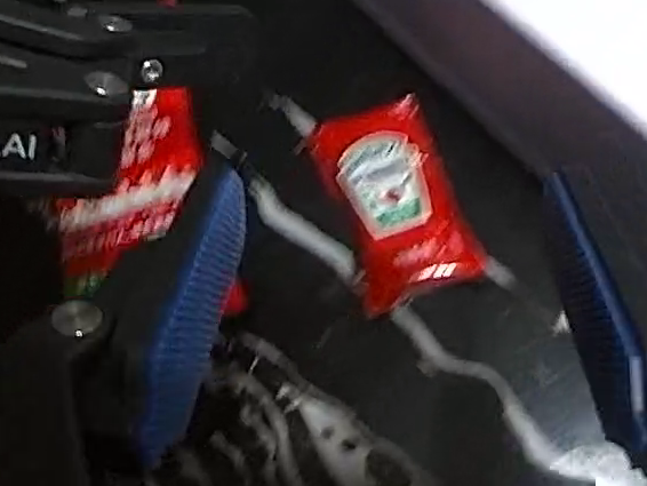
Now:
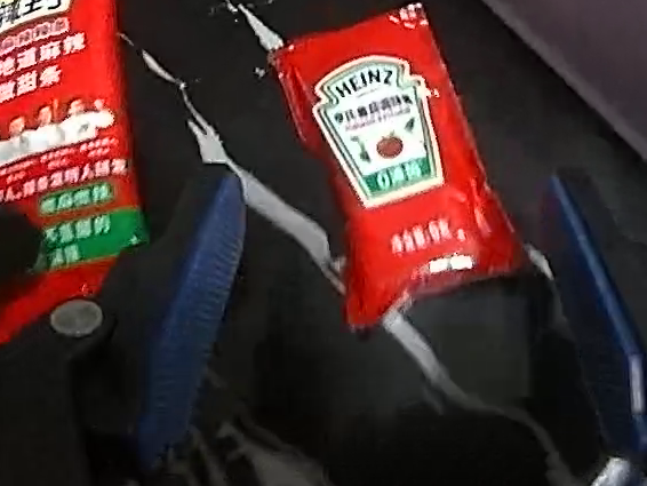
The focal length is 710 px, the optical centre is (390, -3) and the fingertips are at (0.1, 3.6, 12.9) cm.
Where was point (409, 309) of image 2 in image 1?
[411, 303]
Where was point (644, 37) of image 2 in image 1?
[556, 122]
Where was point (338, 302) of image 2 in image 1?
[359, 299]
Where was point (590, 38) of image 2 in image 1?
[528, 123]
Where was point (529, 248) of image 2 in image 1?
[489, 262]
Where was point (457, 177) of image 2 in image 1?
[441, 214]
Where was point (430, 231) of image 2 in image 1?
[421, 251]
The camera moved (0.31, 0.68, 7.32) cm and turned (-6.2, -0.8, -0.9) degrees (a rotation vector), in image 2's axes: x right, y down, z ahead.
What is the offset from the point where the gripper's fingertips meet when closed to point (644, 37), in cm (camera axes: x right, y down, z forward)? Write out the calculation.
In image 1: (556, 122)
Lens distortion: small
Without the rotation = (556, 122) rotated by (6.2, 0.8, 0.9) degrees = (563, 47)
Disparity in x = 563 − 644 = -81 px
Pixels from centre = 563 − 390 = 173 px
Depth = (focal length × move right − pixels from centre × move ahead) / disparity = (710 × 0.31 − 173 × 7.32) / (-81) = (220.1 − 1266.36) / (-81) = -1046.26 / (-81) = 12.9 cm
Right of the camera ≈ 4.9 cm
Down from the camera ≈ 0.8 cm
Offset = (right, down, depth) − fingertips = (4.9, 0.8, 12.9) − (0.1, 3.6, 12.9) = (4.8, -2.8, 0.0) cm
Is that point where the fingertips would close? no
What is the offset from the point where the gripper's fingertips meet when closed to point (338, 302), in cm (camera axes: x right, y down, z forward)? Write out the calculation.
In image 1: (359, 299)
Lens distortion: too large to triangulate
Depth ≈ 13.5 cm
Right of the camera ≈ -1.0 cm
Down from the camera ≈ 6.2 cm
Offset = (right, down, depth) − fingertips = (-1.0, 6.2, 13.5) − (0.1, 3.6, 12.9) = (-1.1, 2.6, 0.6) cm
Is that point where the fingertips would close? no
